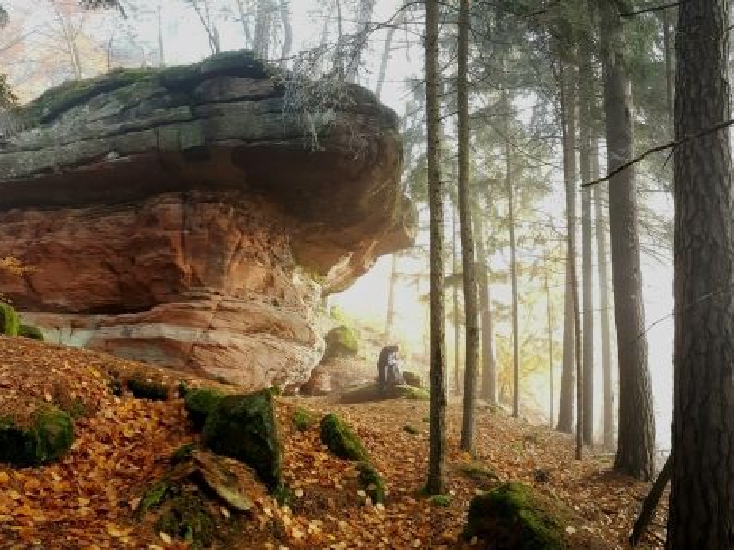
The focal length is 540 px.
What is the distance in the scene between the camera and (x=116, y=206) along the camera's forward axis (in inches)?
516

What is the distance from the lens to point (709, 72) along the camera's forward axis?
5.09 meters

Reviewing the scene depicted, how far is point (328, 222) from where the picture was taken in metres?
14.9

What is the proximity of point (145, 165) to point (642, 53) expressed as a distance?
10972mm

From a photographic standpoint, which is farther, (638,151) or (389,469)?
(638,151)

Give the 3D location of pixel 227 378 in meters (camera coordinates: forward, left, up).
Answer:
(11.84, 3.12, -2.29)

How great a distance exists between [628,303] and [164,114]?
35.1ft

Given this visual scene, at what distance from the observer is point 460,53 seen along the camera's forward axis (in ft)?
29.6

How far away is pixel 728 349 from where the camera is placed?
15.6 feet

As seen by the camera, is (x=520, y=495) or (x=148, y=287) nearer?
(x=520, y=495)

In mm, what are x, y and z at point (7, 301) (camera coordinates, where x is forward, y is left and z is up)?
(12559, 8700, -651)

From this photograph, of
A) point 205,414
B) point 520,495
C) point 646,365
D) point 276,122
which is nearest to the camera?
point 520,495

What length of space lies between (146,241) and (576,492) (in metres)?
10.3

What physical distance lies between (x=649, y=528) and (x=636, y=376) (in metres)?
2.95

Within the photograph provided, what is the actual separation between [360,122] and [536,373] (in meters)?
21.1

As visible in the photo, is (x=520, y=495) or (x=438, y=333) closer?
(x=520, y=495)

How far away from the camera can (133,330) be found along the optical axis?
38.9 feet

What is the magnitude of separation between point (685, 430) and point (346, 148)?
932cm

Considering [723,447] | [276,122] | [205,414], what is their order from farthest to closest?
[276,122]
[205,414]
[723,447]

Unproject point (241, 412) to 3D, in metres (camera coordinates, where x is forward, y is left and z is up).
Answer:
(6.16, 1.45, -1.59)

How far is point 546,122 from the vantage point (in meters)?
15.8

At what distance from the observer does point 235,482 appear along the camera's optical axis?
540 centimetres

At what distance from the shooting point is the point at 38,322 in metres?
11.7
